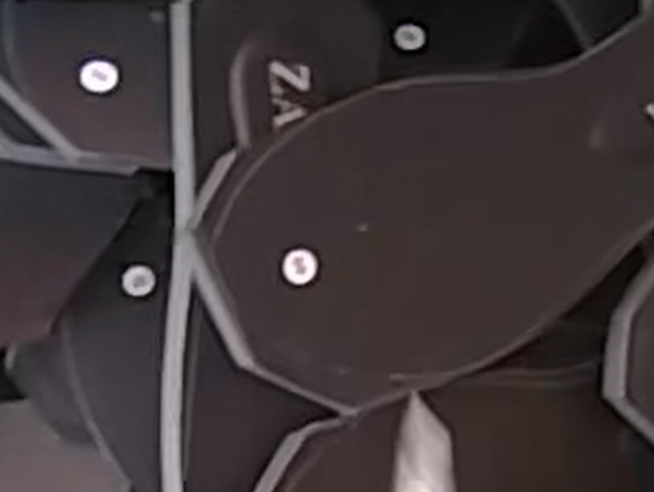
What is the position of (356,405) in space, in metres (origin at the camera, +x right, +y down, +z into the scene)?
(0.010, 0.053, 0.442)

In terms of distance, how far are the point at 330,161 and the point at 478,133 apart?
0.195 ft

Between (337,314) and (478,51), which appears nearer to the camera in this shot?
(337,314)

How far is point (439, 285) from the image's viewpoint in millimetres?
460

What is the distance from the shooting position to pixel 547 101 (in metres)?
0.478

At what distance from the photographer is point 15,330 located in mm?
440

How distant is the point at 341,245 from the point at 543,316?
86 millimetres

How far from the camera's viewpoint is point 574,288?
0.483m

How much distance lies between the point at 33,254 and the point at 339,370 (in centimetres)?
11.1

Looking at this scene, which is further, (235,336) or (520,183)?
(520,183)

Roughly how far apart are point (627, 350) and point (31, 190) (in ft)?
0.728

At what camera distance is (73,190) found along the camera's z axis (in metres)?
0.476

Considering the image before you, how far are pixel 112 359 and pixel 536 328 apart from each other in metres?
0.153

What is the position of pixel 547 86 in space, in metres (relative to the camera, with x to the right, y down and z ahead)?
(0.079, -0.057, 0.478)

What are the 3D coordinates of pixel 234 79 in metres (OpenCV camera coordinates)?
(-0.030, -0.053, 0.435)

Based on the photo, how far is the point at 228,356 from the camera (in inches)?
16.82

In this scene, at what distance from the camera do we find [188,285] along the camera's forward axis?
1.410 feet

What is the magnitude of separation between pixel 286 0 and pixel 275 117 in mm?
39

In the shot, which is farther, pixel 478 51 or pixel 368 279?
pixel 478 51

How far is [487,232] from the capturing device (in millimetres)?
469

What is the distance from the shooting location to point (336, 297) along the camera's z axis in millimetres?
440
